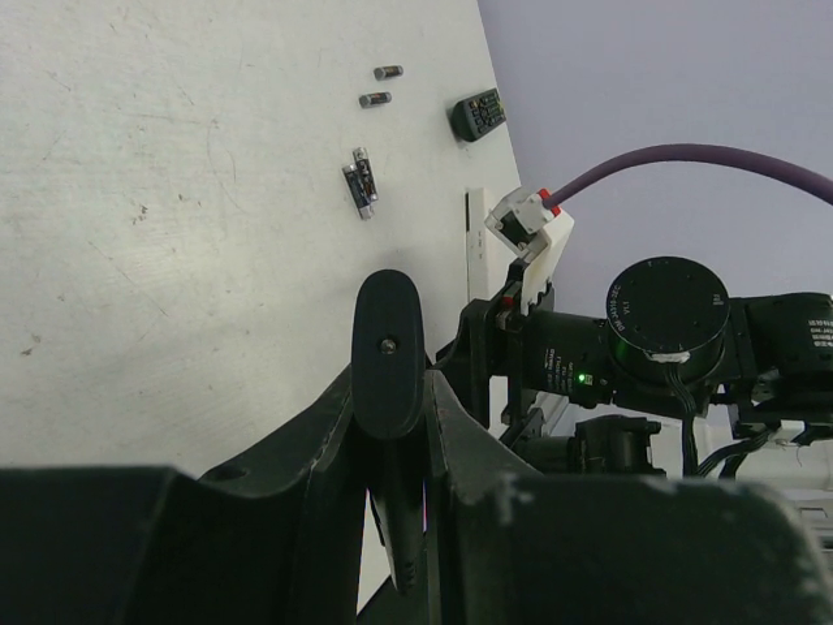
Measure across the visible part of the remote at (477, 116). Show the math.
Physical size ≈ 4.4 cm
Edges: (470, 98), (484, 134)
Size in the image = √((484 - 470)² + (134 - 98)²) = 39 px
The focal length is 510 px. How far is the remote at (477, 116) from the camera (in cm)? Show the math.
Distance = focal length · physical size / size in the image = 510 · 4.4 / 39 = 57.5 cm
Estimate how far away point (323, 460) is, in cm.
8.0
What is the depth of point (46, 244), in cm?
20.7
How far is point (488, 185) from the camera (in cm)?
65.3
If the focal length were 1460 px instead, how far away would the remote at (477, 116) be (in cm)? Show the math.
Distance = focal length · physical size / size in the image = 1460 · 4.4 / 39 = 164.7 cm
